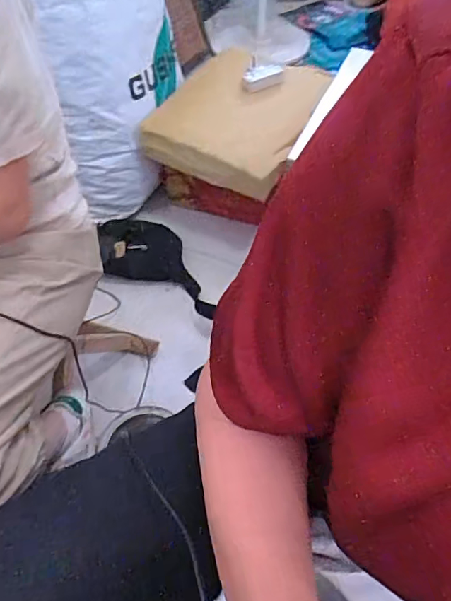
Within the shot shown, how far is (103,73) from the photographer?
991 millimetres

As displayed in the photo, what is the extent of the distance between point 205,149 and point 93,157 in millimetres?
260

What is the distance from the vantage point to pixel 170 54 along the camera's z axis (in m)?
1.132

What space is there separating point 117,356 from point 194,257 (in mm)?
311

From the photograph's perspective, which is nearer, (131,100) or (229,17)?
(131,100)

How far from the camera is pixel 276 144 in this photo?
3.376 feet

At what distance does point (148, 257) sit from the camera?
111.5cm

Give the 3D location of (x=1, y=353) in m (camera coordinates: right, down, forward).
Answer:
(-0.235, 0.056, 0.515)

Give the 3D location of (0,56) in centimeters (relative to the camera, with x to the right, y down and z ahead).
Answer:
(-19.3, -21.0, 41.7)

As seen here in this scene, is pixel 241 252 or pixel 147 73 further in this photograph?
pixel 241 252

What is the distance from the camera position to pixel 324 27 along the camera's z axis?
1828 millimetres

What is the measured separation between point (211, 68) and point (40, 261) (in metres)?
0.804

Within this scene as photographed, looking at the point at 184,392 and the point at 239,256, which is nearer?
the point at 184,392

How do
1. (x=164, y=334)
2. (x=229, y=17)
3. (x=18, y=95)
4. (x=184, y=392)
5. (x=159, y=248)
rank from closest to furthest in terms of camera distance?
(x=18, y=95)
(x=184, y=392)
(x=164, y=334)
(x=159, y=248)
(x=229, y=17)

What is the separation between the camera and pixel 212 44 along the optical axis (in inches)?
72.22

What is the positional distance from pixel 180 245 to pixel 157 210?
0.371 feet

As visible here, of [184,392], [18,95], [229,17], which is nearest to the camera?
[18,95]

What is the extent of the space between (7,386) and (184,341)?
0.527 m

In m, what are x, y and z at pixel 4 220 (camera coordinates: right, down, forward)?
(-0.242, -0.088, 0.535)

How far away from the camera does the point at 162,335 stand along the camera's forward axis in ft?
3.347

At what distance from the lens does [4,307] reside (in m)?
0.548

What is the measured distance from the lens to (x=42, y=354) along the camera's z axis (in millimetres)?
566

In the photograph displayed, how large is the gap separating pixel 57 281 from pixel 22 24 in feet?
0.923
